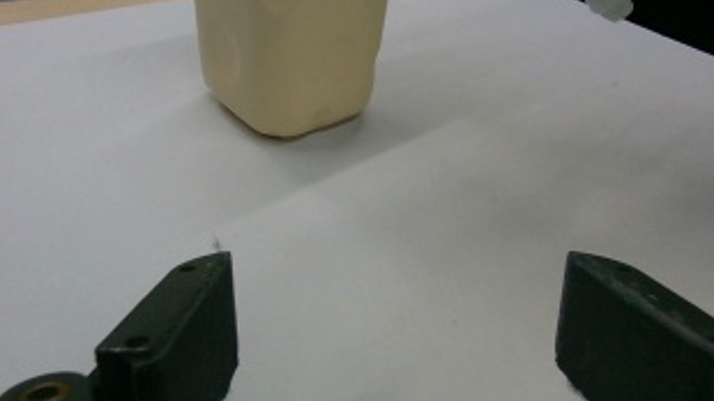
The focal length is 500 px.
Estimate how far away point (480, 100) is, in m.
0.357
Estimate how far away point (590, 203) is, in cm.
28.6
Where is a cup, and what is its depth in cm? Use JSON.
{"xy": [289, 42], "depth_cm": 23.7}
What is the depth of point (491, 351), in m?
0.203
